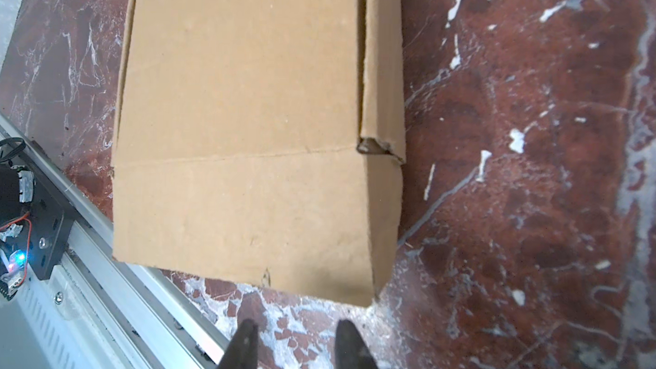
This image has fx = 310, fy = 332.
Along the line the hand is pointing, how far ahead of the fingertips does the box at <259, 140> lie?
The box at <259, 140> is 55 mm ahead.
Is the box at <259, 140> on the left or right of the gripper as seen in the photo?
From what I can see, left.
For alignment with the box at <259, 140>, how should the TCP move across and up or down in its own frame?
Move 12 mm to the left and 35 mm up.
